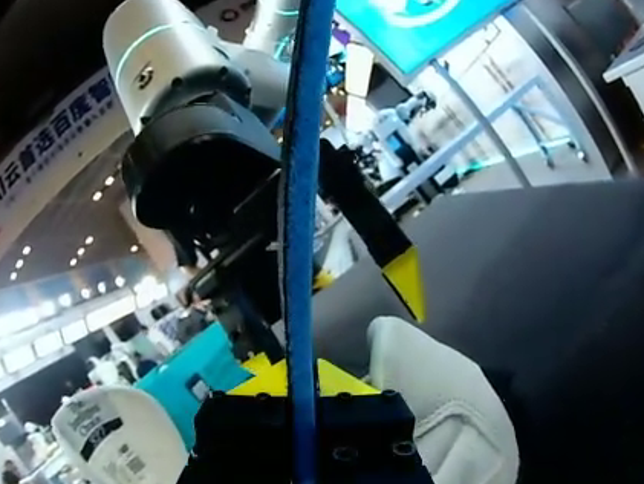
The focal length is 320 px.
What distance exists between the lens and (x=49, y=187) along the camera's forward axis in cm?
509.3

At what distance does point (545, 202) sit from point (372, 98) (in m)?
6.11

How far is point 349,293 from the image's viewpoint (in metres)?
0.75

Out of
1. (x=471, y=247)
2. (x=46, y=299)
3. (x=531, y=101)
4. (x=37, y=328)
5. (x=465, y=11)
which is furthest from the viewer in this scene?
(x=46, y=299)

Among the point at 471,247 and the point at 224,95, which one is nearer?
the point at 224,95

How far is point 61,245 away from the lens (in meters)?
5.02

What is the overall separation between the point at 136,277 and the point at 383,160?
516.1 centimetres

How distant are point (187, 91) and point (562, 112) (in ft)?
8.09

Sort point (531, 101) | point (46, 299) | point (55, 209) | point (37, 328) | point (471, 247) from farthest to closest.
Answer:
point (55, 209) → point (46, 299) → point (37, 328) → point (531, 101) → point (471, 247)

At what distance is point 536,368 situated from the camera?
0.570 feet

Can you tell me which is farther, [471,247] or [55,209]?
[55,209]

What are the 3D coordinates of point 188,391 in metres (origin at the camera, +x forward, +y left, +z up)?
(0.465, 0.218, -0.249)

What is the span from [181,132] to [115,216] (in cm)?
703.4

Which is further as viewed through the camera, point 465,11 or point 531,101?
point 531,101

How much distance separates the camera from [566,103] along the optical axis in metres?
1.38

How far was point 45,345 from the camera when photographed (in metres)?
4.12

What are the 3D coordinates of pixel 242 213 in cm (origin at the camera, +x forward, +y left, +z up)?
(18.3, 4.6, 1.6)

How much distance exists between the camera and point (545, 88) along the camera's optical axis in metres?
1.66

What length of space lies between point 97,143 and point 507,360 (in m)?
7.54

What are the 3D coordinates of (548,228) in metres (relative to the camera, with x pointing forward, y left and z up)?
(0.310, -0.264, 0.014)

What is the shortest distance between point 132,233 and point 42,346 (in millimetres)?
3033

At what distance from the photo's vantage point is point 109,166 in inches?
228.58

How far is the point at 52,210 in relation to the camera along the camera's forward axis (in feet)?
16.78
